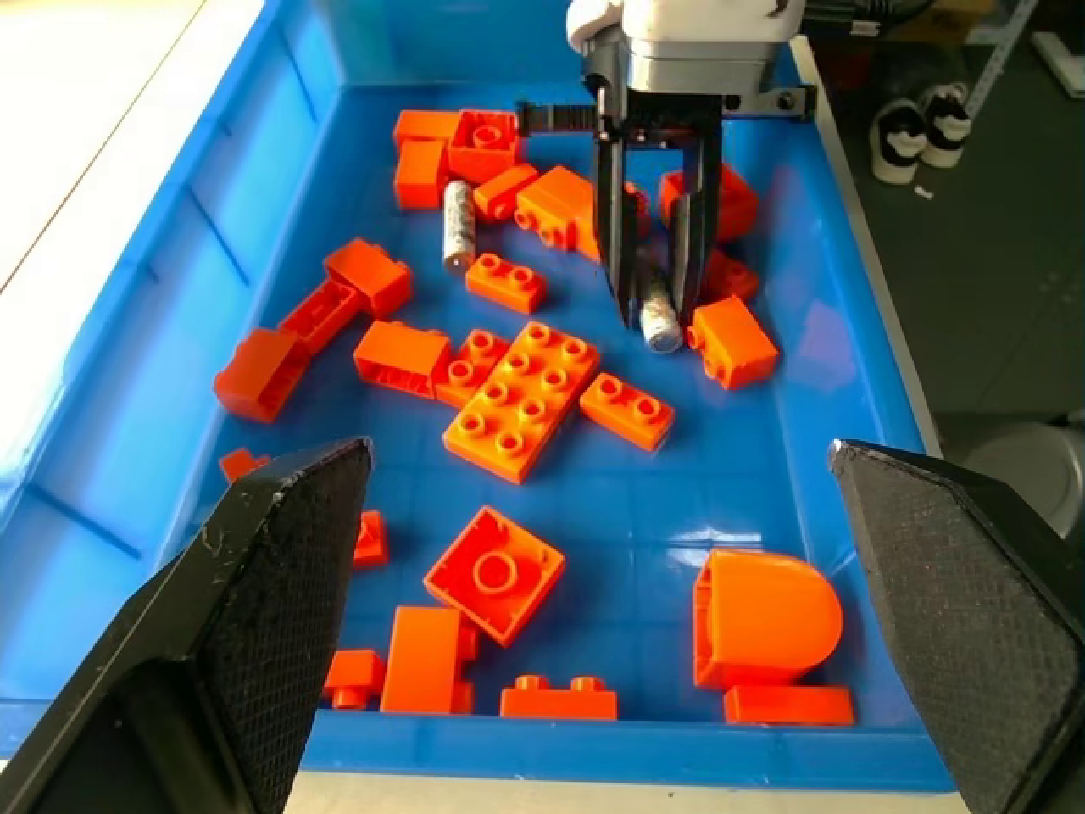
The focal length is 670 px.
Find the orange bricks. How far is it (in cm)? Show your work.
Position in the image: (521, 399)
Opposite edges: (488, 377), (558, 424)
Apparent size = sqrt((558 - 488)^2 + (424 - 377)^2) = 84 px
True size: about 2.9 cm
Depth = focal length * true size / apparent size = 670 * 2.9 / 84 = 23.1 cm
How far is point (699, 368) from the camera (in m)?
0.243
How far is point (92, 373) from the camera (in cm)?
17.9
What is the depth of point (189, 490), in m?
0.211
